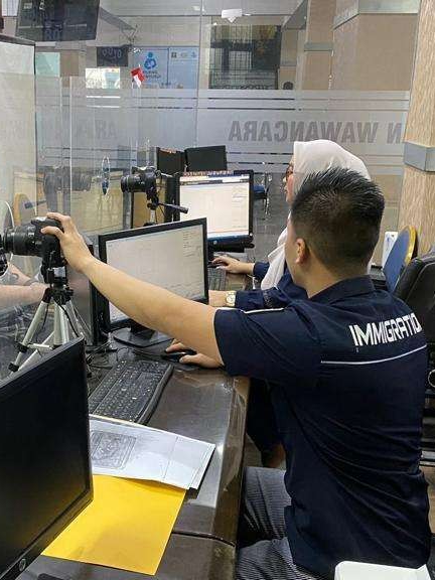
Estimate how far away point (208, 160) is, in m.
4.664
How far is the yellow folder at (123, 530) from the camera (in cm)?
126.8
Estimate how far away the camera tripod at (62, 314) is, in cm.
202.3
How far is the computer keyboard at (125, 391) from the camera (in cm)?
185.3
